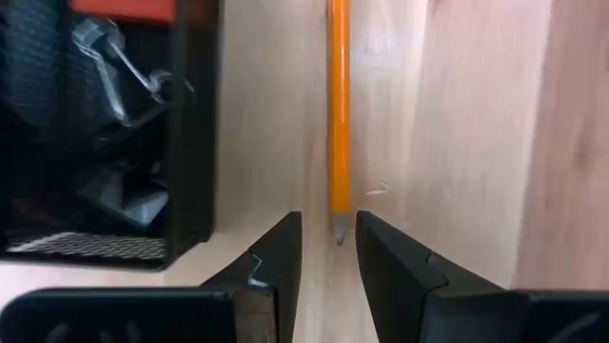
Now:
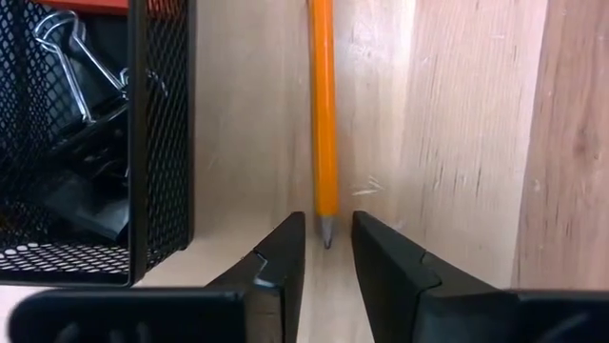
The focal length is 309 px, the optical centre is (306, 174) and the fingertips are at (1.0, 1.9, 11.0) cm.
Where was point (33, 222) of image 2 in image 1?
[71, 214]
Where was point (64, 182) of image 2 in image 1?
[100, 177]
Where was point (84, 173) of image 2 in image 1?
[117, 169]
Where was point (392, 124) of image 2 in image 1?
[402, 129]
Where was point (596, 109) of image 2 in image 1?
[595, 120]
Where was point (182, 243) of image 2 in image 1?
[204, 236]
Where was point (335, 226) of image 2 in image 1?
[346, 224]
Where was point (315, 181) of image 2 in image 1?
[329, 181]
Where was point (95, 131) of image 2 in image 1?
[129, 130]
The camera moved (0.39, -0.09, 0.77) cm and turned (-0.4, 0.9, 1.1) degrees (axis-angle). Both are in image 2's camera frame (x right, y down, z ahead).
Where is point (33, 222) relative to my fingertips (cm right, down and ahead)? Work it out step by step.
Match in image 1: (71, 214)
Lens distortion: small
Corrected for the turn = (71, 214) rotated by (0.4, -0.9, -1.1) degrees = (64, 217)
Shift in x = 64 - 33 = 31 px
Pixels from centre = 64 - 306 = -242 px
Depth = (focal length × move right - pixels from centre × move ahead) / shift = (309 × 0.39 - (-242) × 0.77) / 31 = (120.51 - (-186.34)) / 31 = 306.85 / 31 = 9.9 cm
Right of the camera ≈ -8.9 cm
Down from the camera ≈ 1.6 cm
Offset = (right, down, depth) - fingertips = (-8.9, 1.6, 9.9) - (1.0, 1.9, 11.0) = (-9.9, -0.3, -1.1) cm
Would the fingertips close on that exact spot? no
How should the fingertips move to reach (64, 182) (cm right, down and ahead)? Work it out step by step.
Match in image 1: (100, 177)
Lens distortion: small
Corrected for the turn = (100, 177) rotated by (0.4, -0.9, -1.1) degrees = (93, 179)
Shift in x = 93 - 64 = 29 px
Pixels from centre = 93 - 306 = -213 px
Depth = (focal length × move right - pixels from centre × move ahead) / shift = (309 × 0.39 - (-213) × 0.77) / 29 = (120.51 - (-164.01)) / 29 = 284.52 / 29 = 9.8 cm
Right of the camera = (x - centre x) × depth / focal length = (64 - 306) × 9.8 / 309 = -7.7 cm
Down from the camera = (y - centre y) × depth / focal length = (182 - 174) × 9.8 / 309 = 0.3 cm
Offset = (right, down, depth) - fingertips = (-7.7, 0.3, 9.8) - (1.0, 1.9, 11.0) = (-8.7, -1.6, -1.2) cm
Would the fingertips close on that exact spot? no
